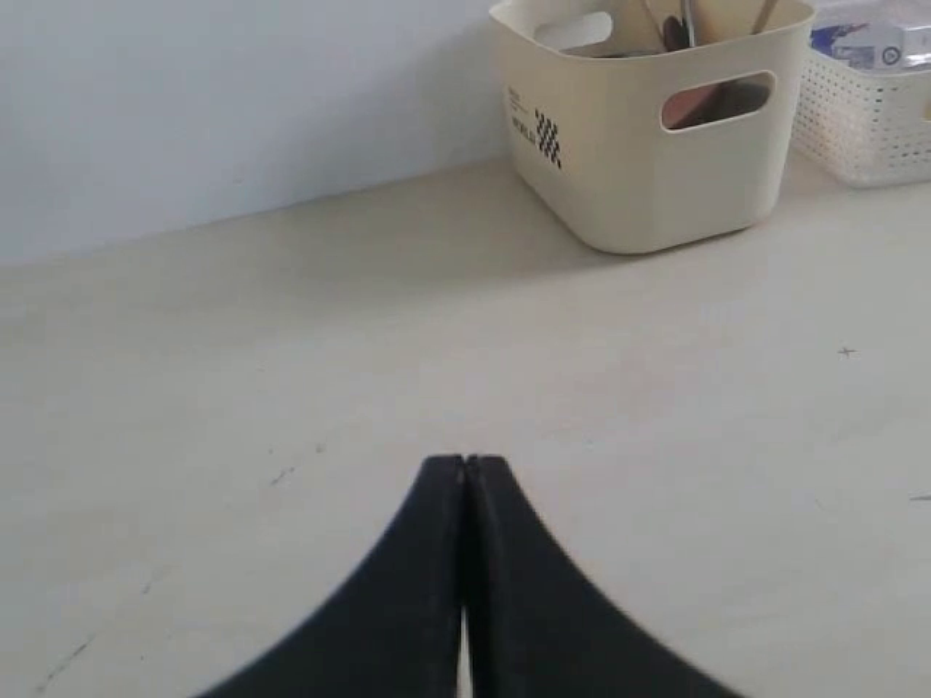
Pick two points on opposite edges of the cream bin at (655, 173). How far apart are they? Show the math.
True size ≈ 22.2 cm
Edge pixels: (508, 127), (790, 127)
Apparent size = 790 - 508 = 282 px
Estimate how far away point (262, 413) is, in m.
0.428
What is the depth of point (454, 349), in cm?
45.4
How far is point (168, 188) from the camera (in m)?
0.639
